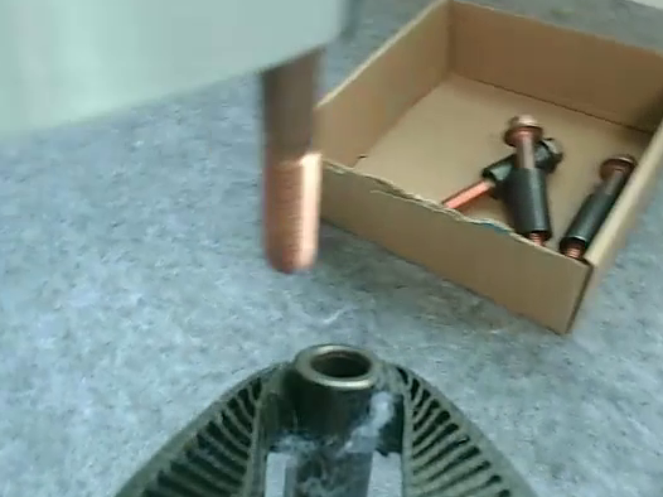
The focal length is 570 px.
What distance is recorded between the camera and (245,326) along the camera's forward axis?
265mm

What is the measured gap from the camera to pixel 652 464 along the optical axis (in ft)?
0.656

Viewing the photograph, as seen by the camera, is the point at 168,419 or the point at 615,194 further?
the point at 615,194

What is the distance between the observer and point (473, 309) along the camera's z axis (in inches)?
10.01

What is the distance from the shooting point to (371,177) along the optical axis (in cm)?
24.7

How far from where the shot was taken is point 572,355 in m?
0.233

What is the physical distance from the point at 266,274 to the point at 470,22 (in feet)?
0.638

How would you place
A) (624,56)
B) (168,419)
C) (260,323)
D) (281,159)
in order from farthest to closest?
(624,56), (260,323), (168,419), (281,159)

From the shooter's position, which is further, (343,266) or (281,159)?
(343,266)

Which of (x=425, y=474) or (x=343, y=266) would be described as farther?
(x=343, y=266)

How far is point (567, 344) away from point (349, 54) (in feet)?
0.858

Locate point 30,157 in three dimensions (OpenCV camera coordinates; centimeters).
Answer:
(-18.8, -5.7, 37.2)

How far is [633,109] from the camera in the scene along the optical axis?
12.11 inches

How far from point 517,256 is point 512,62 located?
0.165m

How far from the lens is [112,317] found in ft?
0.912

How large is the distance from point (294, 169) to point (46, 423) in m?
0.212

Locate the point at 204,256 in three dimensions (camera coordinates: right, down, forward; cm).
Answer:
(-6.5, 0.4, 29.7)

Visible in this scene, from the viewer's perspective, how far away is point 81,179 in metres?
0.351

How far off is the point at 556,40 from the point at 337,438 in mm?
281

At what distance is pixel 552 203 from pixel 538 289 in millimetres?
76

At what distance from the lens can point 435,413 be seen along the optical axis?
4.21 inches

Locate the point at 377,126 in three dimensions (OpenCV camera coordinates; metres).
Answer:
(0.027, -0.070, 0.329)

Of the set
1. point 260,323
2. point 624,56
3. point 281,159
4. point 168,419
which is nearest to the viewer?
point 281,159
